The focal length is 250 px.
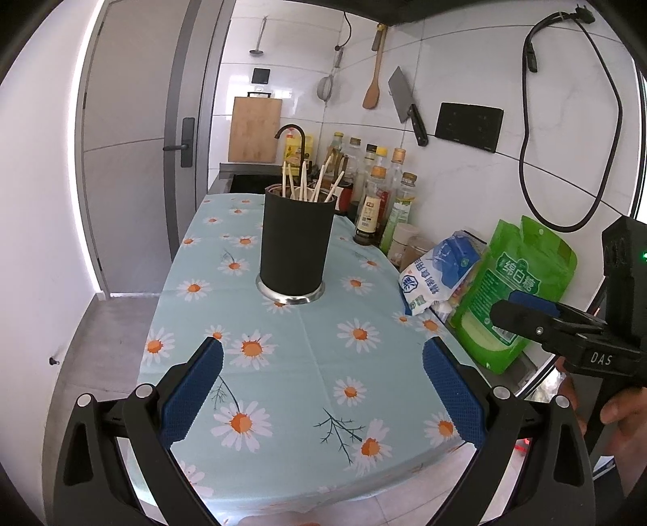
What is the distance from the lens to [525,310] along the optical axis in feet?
0.385

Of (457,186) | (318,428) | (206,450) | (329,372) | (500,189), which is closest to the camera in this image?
(206,450)

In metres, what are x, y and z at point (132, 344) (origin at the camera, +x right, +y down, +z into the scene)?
(-1.156, 0.440, 1.122)

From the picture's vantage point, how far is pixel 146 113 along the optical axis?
2.871ft

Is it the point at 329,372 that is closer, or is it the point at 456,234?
the point at 329,372

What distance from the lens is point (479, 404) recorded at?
0.061 m

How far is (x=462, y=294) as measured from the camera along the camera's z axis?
389 mm

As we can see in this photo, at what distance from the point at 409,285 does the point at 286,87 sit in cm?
119.7

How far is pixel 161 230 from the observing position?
4.167ft

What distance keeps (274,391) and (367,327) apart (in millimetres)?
175

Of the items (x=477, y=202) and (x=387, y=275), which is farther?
(x=387, y=275)

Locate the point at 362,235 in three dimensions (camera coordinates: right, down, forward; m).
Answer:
(0.092, -0.088, 0.615)

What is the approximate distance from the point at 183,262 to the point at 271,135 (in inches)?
39.48

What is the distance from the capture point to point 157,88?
0.821 meters

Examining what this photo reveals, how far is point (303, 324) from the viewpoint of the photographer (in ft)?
1.162

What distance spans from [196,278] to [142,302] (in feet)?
4.911

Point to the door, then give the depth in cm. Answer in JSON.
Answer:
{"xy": [134, 154], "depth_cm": 97.1}

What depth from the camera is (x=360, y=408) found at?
0.821 ft
